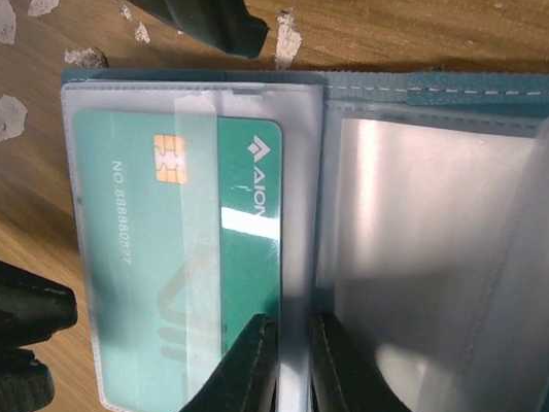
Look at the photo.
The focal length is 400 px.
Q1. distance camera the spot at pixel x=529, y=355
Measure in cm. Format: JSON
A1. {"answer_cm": 7.3}

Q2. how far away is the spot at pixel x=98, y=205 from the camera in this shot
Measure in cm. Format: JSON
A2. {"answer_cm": 11.0}

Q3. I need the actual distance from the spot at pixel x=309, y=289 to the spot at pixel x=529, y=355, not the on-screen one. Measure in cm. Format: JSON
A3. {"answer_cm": 4.4}

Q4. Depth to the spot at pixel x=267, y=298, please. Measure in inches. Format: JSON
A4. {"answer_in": 3.6}

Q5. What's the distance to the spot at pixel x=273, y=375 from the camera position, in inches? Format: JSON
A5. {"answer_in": 3.4}

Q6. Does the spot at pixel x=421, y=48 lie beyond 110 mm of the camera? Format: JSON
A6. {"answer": false}

